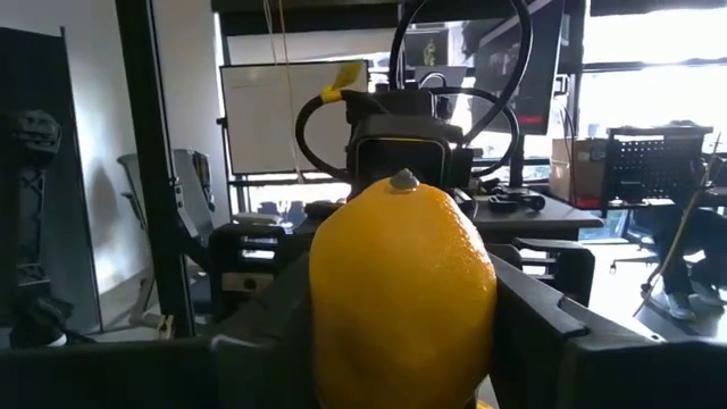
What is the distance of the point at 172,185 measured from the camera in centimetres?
48.7

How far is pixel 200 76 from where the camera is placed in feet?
9.236

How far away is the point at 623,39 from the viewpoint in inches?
125.15

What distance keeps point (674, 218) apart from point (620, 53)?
1779 millimetres

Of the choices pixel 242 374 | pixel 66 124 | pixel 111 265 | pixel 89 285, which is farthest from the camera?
pixel 111 265

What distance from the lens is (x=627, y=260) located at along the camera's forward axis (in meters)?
2.785

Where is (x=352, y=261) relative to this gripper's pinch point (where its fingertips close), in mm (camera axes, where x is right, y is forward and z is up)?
(-15, -24, 6)

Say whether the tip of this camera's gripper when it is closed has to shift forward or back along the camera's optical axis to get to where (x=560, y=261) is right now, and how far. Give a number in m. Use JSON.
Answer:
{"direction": "forward", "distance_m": 0.059}

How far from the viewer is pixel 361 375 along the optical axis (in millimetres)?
83

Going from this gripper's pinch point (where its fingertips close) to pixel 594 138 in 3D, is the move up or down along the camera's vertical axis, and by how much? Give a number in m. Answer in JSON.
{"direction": "up", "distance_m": 0.388}

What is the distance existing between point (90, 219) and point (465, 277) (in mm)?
2703

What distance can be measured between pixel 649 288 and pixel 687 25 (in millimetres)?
2325

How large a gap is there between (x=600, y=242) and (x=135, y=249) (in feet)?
12.001

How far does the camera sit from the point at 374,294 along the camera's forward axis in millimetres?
82

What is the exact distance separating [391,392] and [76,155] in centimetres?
260.6

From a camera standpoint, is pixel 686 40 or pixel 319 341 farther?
pixel 686 40

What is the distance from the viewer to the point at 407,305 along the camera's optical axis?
0.265ft

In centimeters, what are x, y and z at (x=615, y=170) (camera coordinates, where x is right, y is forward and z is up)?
(130.5, 195.5, 18.4)

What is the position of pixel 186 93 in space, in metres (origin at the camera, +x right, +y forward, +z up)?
(-1.417, 2.818, 0.860)

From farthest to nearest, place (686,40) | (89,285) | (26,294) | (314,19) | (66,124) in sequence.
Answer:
(686,40), (314,19), (89,285), (66,124), (26,294)

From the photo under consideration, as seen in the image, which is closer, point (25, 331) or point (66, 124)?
point (25, 331)

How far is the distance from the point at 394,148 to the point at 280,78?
275.5 cm

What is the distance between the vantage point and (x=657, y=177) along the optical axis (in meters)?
1.965

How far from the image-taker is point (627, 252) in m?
2.903

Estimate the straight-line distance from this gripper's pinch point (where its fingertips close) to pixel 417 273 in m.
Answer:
0.027

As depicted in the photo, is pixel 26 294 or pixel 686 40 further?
pixel 686 40

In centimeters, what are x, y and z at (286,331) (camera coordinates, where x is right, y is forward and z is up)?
(-1.5, 6.7, -2.3)
